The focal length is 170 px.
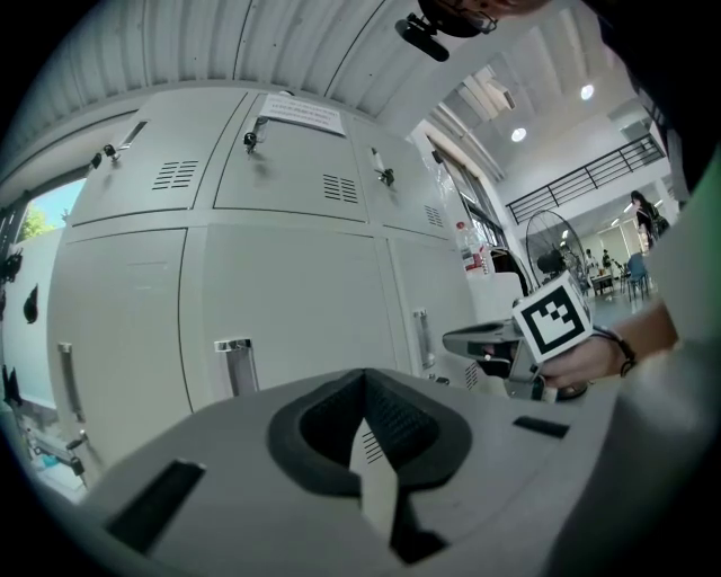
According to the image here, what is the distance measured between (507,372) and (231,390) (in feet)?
1.051

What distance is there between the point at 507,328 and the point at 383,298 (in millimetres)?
188

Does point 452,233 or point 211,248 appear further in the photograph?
point 452,233

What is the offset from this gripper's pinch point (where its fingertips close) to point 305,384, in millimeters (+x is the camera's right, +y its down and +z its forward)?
(-39, 0, -26)

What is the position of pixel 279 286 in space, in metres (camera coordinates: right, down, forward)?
(-0.104, -0.001, 0.203)

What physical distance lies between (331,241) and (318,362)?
0.578ft

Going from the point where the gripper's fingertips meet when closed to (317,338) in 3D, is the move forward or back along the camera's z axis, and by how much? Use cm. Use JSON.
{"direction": "forward", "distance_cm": 10.0}

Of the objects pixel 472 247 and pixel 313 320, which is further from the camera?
pixel 472 247

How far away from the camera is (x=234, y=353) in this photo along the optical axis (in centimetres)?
15.7

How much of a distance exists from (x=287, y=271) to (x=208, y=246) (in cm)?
10.9

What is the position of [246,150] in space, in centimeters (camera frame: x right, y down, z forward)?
(-20.4, -24.1, 21.5)

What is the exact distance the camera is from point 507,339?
15.2 cm

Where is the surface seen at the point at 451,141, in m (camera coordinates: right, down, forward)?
(2.160, -3.545, 3.076)

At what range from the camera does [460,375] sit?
1.112 ft

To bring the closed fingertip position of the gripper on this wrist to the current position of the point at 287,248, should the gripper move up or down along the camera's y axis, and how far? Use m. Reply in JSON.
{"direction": "up", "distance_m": 0.107}

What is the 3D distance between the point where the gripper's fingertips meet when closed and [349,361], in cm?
12.6

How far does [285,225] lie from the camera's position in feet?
0.741

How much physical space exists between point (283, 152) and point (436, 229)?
404 millimetres

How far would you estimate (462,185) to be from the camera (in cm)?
316.1

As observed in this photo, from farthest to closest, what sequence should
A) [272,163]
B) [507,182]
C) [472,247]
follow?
[507,182], [472,247], [272,163]

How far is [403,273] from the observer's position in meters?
0.320

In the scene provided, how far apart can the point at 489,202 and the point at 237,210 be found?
5.911 metres

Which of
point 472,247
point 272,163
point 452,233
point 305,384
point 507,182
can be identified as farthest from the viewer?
point 507,182

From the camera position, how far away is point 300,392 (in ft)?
0.247

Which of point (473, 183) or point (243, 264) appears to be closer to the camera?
point (243, 264)

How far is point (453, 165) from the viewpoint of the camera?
3641 mm

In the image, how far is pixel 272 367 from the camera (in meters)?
0.174
